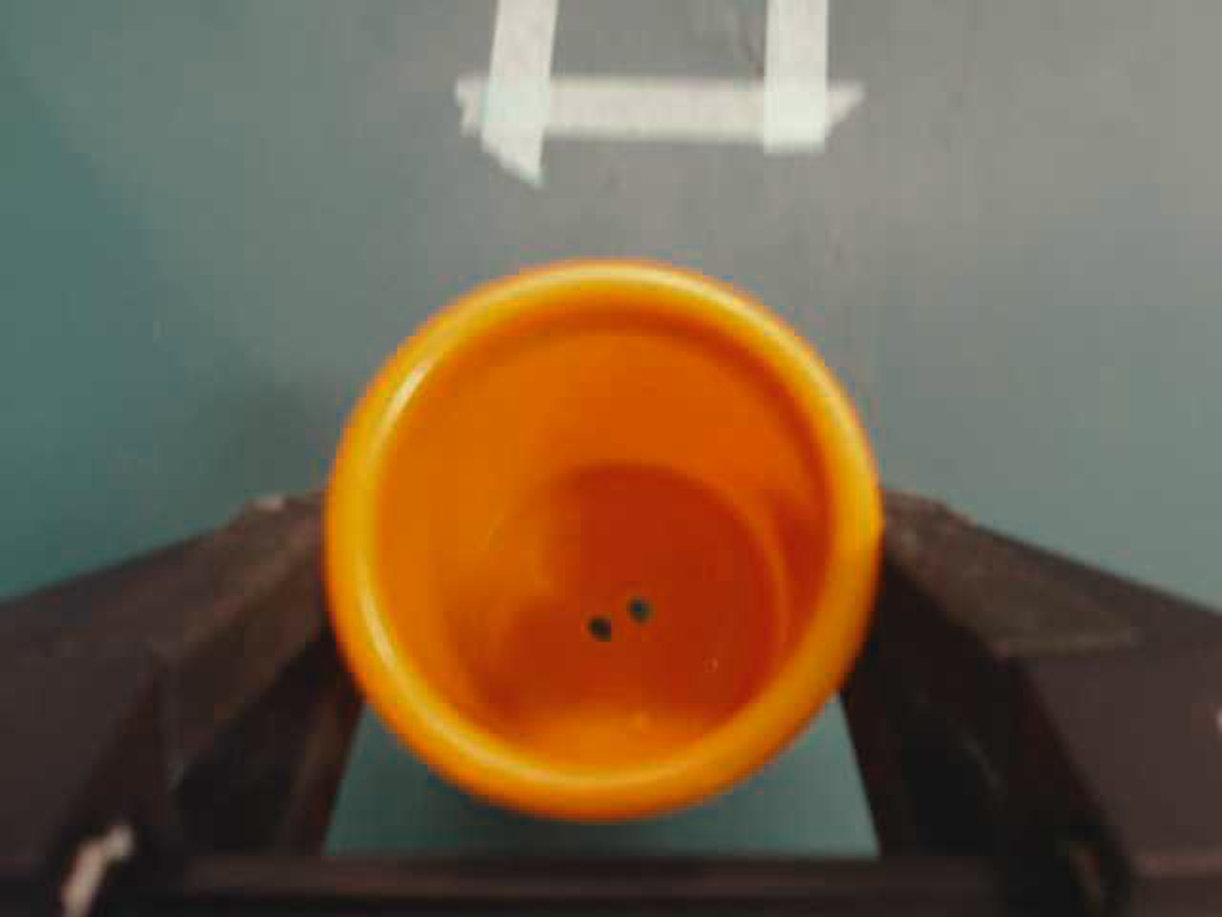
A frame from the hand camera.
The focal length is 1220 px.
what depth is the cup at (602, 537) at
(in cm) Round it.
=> 16
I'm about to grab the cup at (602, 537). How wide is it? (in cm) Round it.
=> 5
